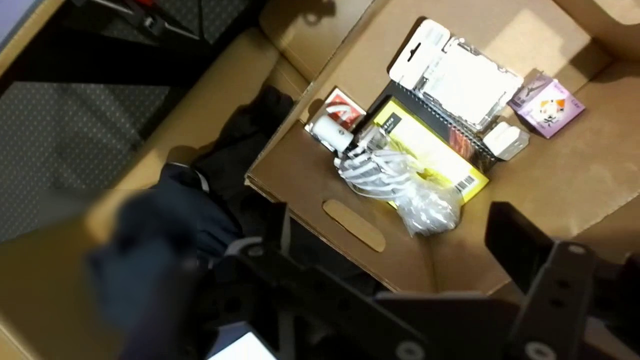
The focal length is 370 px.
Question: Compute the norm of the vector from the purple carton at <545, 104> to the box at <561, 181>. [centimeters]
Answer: roughly 11.4 centimeters

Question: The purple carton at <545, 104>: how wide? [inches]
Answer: roughly 3.0 inches

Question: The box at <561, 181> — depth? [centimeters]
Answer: roughly 45.2 centimeters

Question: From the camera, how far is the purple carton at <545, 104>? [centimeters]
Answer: roughly 49.6 centimeters

